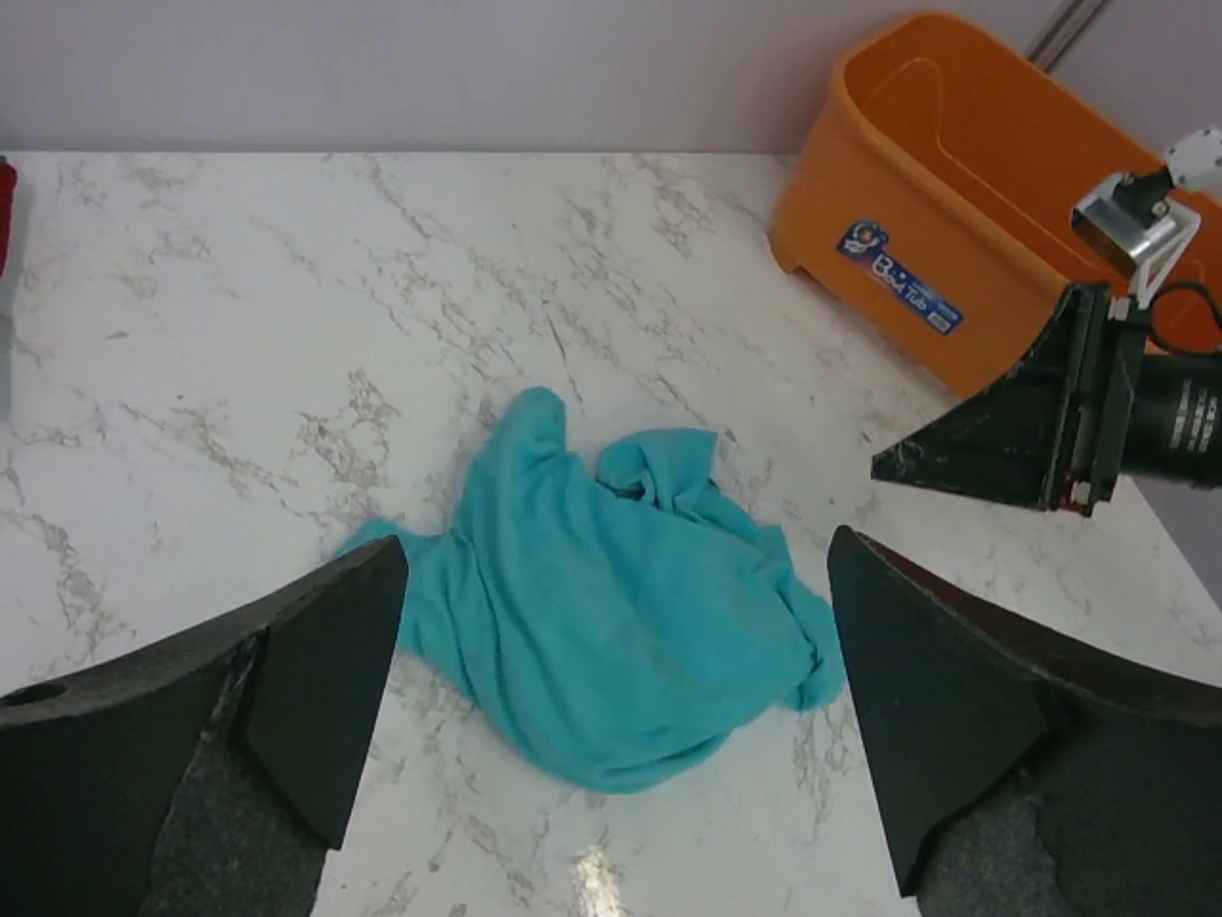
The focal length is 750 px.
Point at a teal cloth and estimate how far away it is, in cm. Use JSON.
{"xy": [617, 612], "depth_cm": 44.9}
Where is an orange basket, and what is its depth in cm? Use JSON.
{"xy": [999, 148], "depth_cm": 74.5}
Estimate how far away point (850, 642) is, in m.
0.14
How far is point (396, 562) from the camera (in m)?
0.14
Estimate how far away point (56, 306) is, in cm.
48.0
